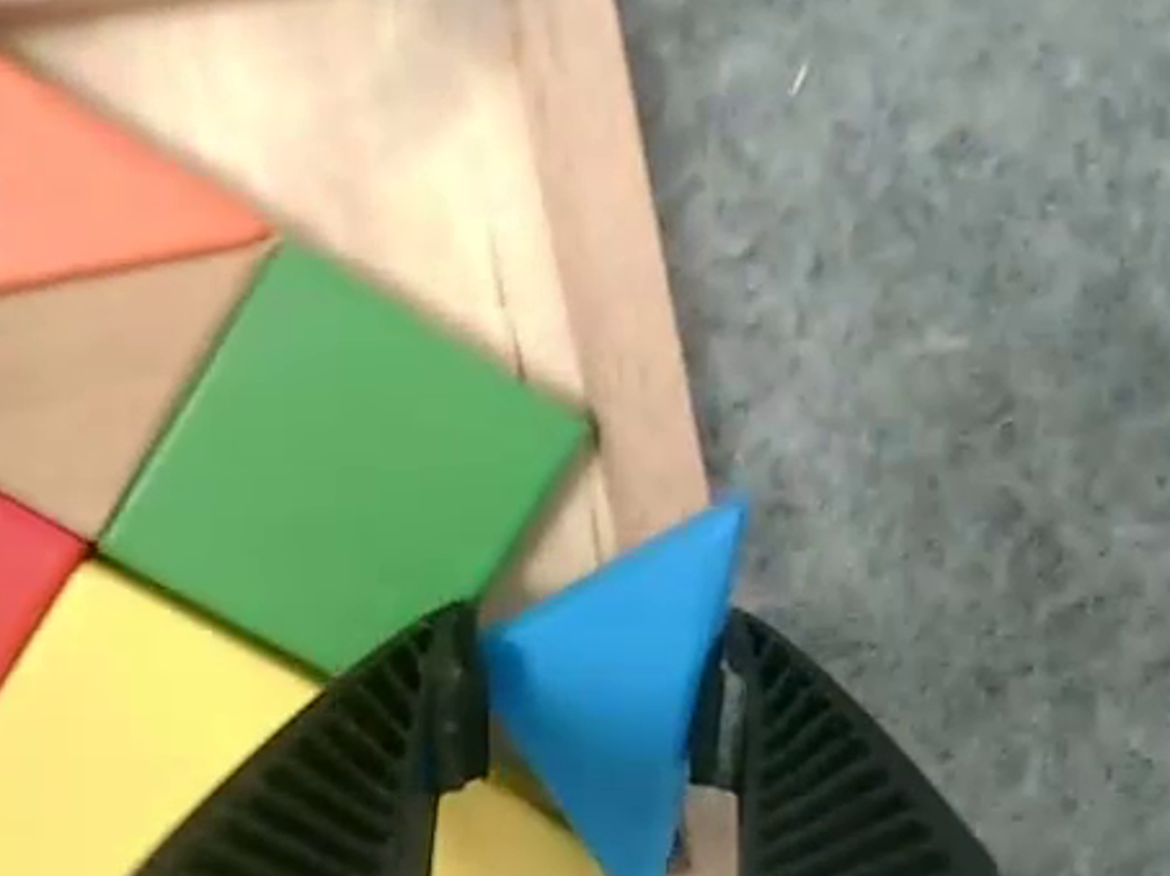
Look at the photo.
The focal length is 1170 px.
Q1. How far does the light blue triangle at (615, 688) sit from the green square at (344, 456) in centimetres?
A1. 4cm

Q2. Is the green square more than 7cm in width?
A2. no

